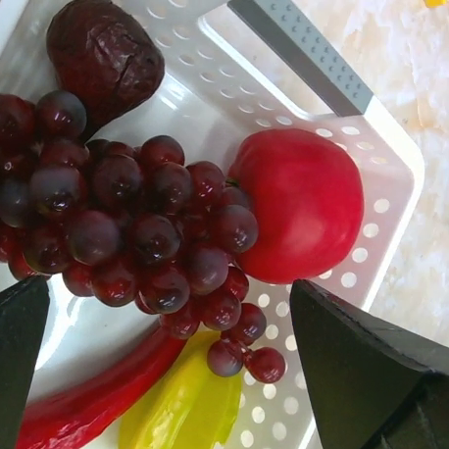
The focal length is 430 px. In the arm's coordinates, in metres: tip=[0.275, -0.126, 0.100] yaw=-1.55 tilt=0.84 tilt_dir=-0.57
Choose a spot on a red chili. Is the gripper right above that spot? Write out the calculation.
Red chili: pixel (68, 419)
Where the gripper would land: (144, 279)
Error right in the picture: about -0.019 m
Error up in the picture: about -0.080 m
Picture right, in the arm's axes = (cos(yaw), sin(yaw)) = (cos(-1.55), sin(-1.55)) = (0.021, -1.000)
Picture up, in the arm's axes = (-sin(yaw), cos(yaw)) = (1.000, 0.021)
Move = error right * picture right + error up * picture up = -0.019 * (0.021, -1.000) + (-0.080) * (1.000, 0.021) = (-0.080, 0.017) m
Goal = tip + move = (0.275, -0.126) + (-0.080, 0.017) = (0.195, -0.109) m
Length of the move = sqrt((-0.080)^2 + 0.017^2) = 0.082 m
Lined up (within 0.02 m)? 0.082 >= 0.02, so no
